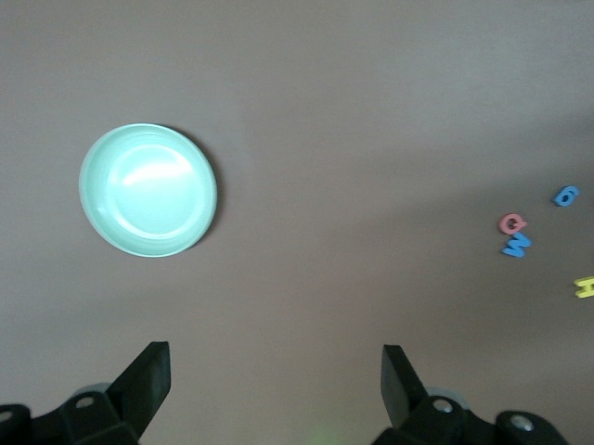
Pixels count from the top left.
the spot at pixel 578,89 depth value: 53 centimeters
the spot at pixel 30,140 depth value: 54 centimeters
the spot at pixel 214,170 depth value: 55 centimeters
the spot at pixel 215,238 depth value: 57 centimeters
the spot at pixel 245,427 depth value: 64 centimeters
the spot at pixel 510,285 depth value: 59 centimeters
